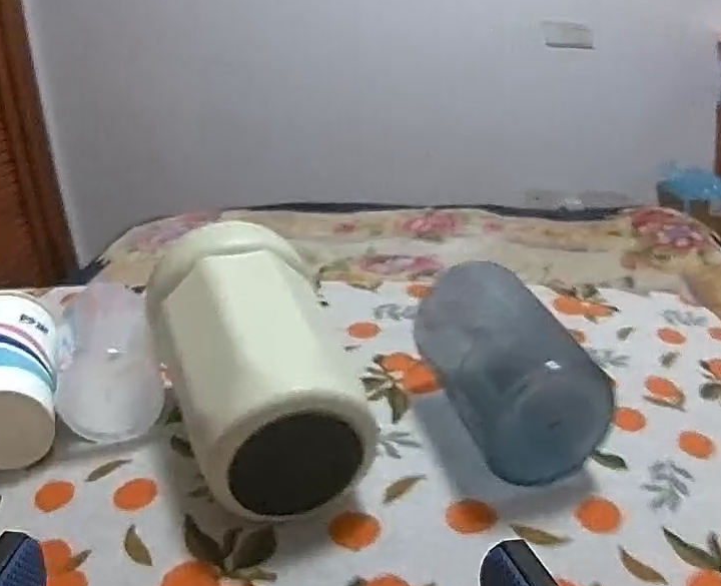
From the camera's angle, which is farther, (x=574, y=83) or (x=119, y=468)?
(x=574, y=83)

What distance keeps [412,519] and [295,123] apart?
6.639ft

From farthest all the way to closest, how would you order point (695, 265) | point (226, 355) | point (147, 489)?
point (695, 265), point (147, 489), point (226, 355)

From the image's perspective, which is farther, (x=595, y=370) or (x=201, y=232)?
(x=201, y=232)

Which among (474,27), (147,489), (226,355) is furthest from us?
(474,27)

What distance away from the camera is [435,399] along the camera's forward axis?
1.028 feet

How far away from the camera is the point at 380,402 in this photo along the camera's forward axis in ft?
1.028

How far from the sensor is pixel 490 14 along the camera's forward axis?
6.284ft

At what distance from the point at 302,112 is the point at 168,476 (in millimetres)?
1982

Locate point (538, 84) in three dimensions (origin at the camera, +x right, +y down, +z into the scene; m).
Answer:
(0.630, -0.728, 2.005)

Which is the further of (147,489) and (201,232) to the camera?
(201,232)

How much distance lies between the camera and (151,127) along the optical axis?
215.5 centimetres

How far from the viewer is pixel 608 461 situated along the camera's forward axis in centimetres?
26.3

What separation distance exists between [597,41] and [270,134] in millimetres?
1211

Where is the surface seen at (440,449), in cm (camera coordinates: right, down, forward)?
(3.8, 7.1, 27.6)

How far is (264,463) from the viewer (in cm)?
21.3

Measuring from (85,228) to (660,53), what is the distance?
231.4 centimetres

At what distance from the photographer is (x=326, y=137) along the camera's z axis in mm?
2139

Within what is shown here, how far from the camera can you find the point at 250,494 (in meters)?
0.218

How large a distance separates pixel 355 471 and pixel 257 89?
2.037m

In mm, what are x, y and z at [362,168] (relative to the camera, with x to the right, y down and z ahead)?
(12, -443, 2178)

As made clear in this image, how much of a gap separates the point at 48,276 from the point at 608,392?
4.440 feet

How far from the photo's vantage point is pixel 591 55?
76.36 inches
